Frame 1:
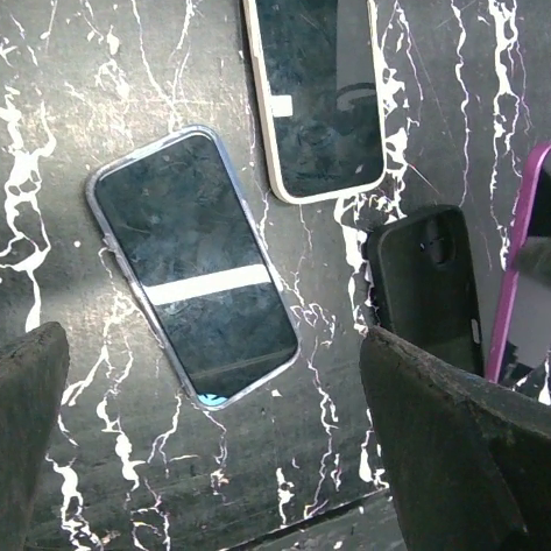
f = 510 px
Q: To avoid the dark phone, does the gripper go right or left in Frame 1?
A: left
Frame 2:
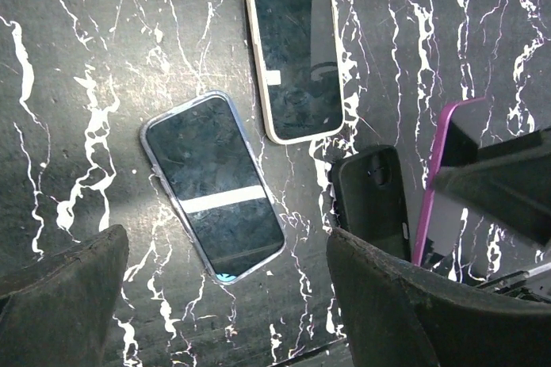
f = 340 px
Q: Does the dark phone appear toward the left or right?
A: right
